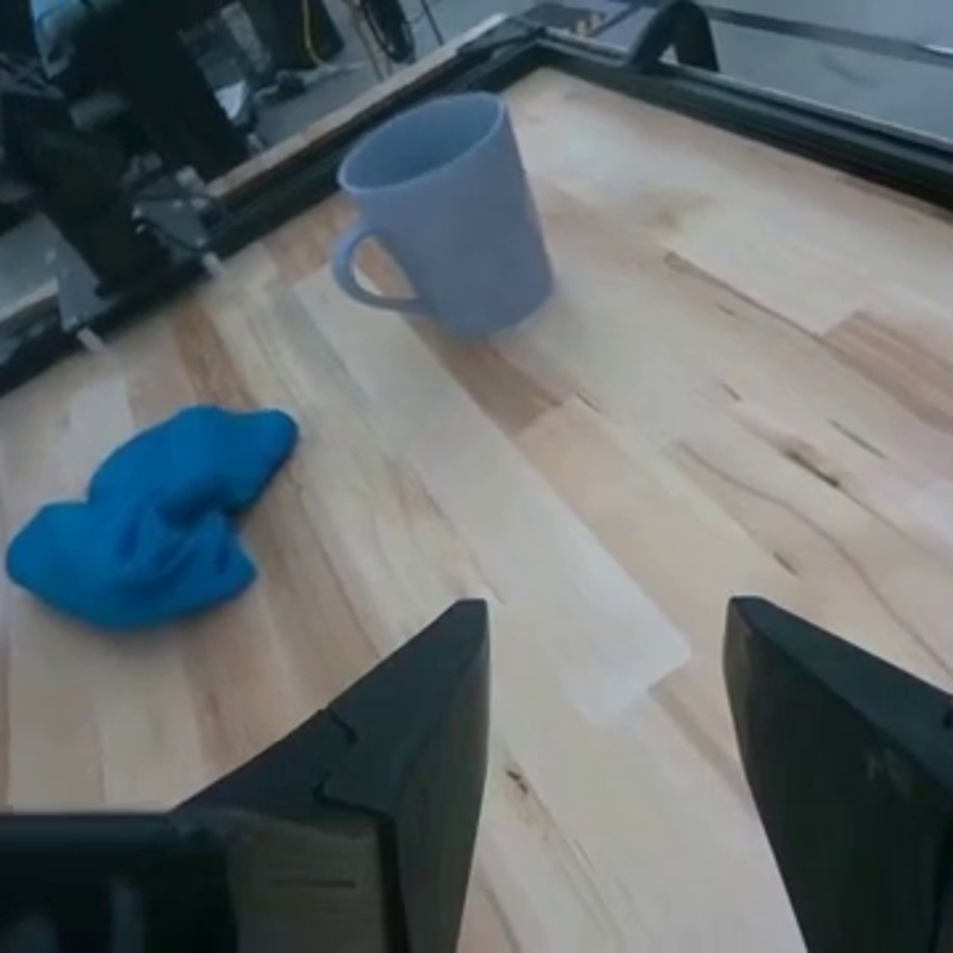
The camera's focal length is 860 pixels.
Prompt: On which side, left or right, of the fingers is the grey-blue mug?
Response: left

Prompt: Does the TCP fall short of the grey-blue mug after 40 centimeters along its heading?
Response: No

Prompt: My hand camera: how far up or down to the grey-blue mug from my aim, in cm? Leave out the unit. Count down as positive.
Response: -4.5

